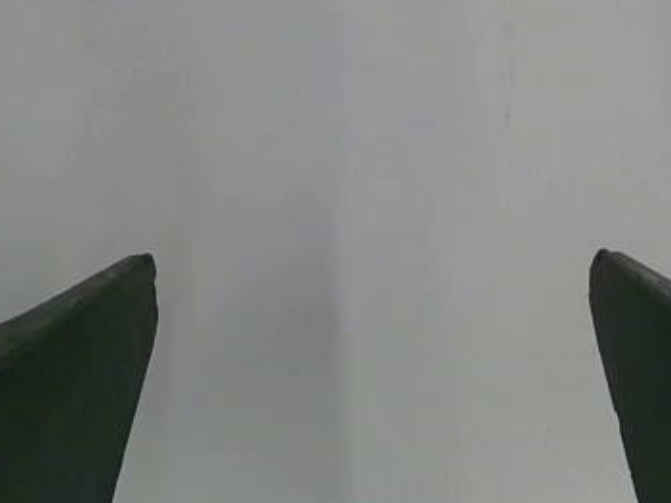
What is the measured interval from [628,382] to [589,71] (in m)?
0.182

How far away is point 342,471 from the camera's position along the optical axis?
0.232m

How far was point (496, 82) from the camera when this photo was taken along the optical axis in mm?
275

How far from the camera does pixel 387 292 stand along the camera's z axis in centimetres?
24.9

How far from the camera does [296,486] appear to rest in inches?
9.04

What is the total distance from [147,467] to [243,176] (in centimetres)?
9.7

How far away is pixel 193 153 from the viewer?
0.259 m

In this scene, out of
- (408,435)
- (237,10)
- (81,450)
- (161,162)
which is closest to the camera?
(81,450)

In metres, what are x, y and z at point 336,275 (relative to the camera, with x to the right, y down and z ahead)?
(0.001, 0.007, 0.250)

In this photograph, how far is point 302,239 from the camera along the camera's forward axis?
0.252 m

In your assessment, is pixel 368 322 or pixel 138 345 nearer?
pixel 138 345

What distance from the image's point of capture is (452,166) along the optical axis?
264 millimetres

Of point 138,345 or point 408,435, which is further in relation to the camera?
point 408,435

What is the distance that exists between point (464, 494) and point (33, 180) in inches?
6.77

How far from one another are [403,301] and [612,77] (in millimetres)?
124

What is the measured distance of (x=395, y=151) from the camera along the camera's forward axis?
10.40 inches

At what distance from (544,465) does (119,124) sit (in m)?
0.181

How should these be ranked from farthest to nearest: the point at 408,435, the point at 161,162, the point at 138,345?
1. the point at 161,162
2. the point at 408,435
3. the point at 138,345

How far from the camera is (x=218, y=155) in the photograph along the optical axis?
0.852 feet

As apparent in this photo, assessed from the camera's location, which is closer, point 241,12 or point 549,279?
point 549,279

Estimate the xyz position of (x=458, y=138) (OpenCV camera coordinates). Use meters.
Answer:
(0.045, -0.041, 0.267)

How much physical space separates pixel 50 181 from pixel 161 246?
0.044 m

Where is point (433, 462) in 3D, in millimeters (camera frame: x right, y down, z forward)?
(30, 64, 234)
